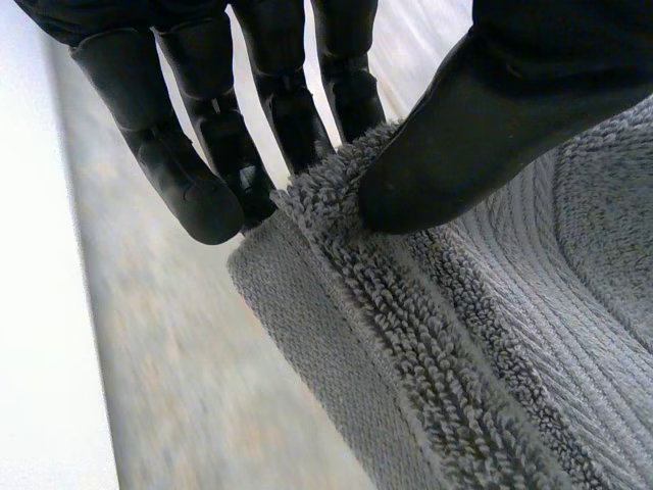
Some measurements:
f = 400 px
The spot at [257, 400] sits 525mm from the camera.
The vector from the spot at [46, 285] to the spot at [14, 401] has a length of 150mm.
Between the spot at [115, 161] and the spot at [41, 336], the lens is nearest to the spot at [41, 336].
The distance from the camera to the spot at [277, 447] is 504mm.
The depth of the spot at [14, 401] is 433mm.
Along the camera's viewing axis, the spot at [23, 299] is 485mm out.
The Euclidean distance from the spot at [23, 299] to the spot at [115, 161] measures 269mm.
